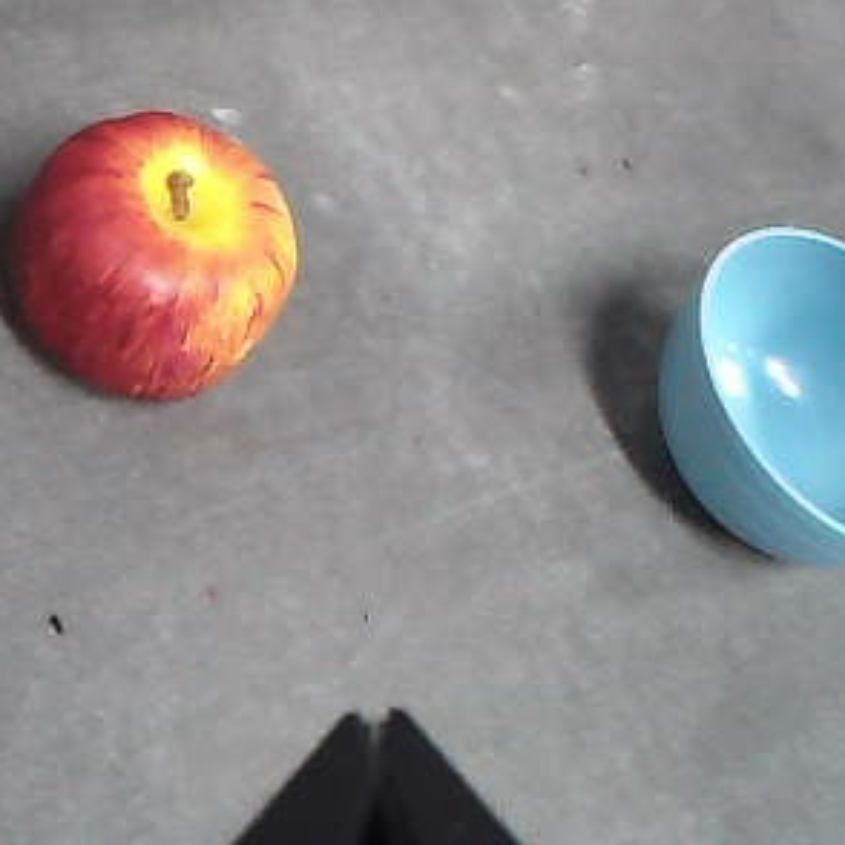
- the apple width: 7.2 cm
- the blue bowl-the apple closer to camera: the apple
